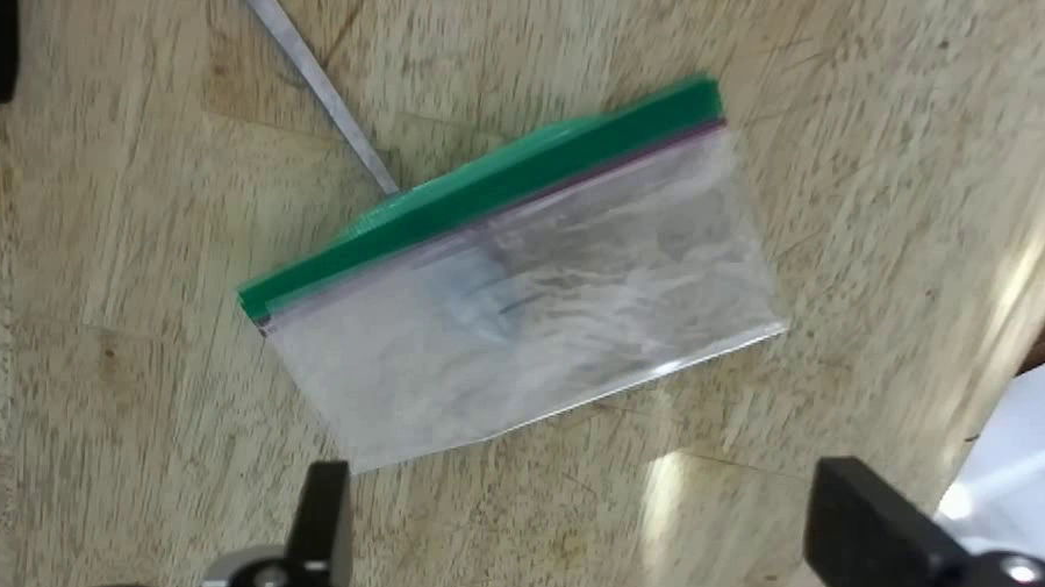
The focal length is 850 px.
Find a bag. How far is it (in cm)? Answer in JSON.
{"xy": [555, 322], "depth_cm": 29.8}
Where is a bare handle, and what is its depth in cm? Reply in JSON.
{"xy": [315, 80], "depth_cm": 27.2}
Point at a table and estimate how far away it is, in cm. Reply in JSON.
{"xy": [123, 429], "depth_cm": 33.9}
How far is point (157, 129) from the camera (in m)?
0.287
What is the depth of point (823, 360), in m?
0.303
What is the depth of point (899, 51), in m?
0.258
